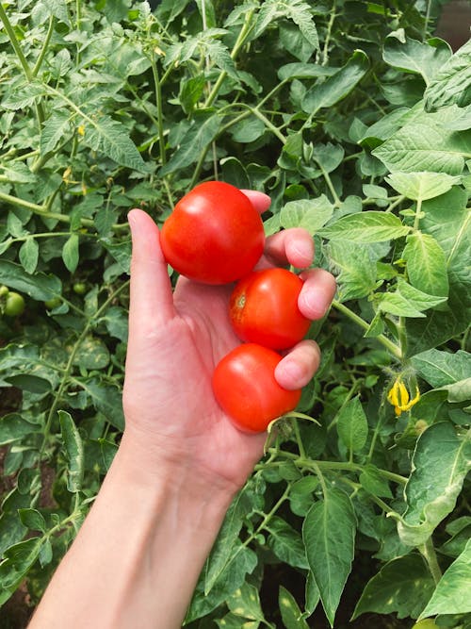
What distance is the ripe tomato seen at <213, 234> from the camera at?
45.4 cm
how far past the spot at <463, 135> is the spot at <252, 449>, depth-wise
8.4 cm
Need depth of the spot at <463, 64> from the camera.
38.0 cm
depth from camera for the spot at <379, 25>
60.4 cm
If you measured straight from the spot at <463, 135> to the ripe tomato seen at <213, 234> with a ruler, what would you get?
13.6 cm
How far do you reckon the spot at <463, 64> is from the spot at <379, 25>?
24.2 cm
